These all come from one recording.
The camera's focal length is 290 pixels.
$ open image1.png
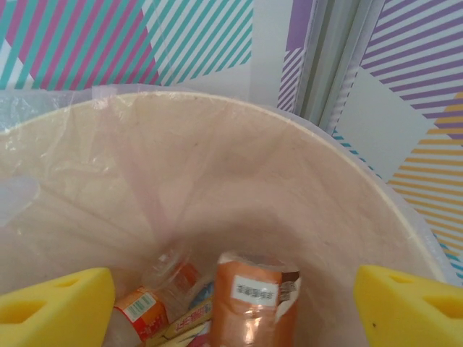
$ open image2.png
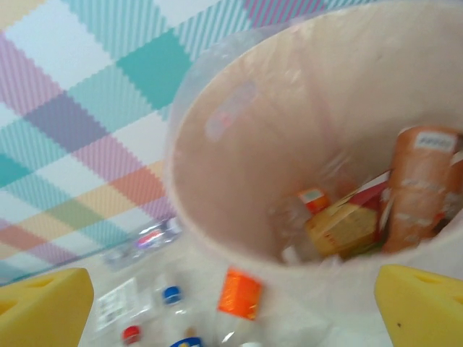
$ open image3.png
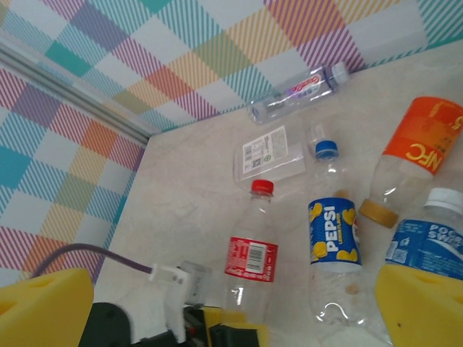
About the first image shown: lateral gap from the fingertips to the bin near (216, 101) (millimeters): left 9
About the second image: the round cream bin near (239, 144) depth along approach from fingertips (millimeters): 262
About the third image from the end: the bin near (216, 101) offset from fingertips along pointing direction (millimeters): 109
